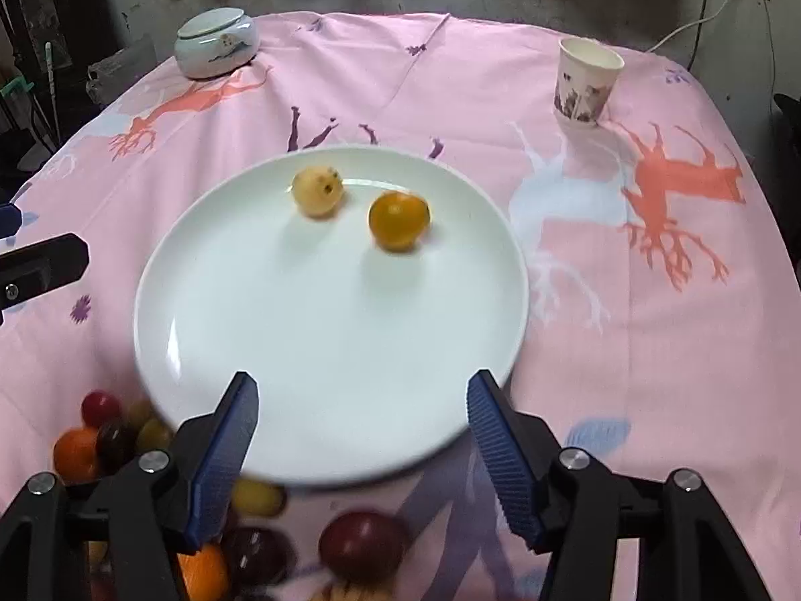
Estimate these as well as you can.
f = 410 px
### How far away does the pink flowered cloth at (x=666, y=349) sit from the point where this was shot?
That's 21.8 cm.

### Where along the depth axis is the paper cup at (x=588, y=70), counting from the camera?
Somewhere near 31.8 cm.

### Tell me how wide the small orange fruit at (x=398, y=219) is.
Approximately 3.7 cm.

### Please tell me the depth of the small orange fruit at (x=398, y=219) as seen from the camera.
Roughly 27.0 cm.

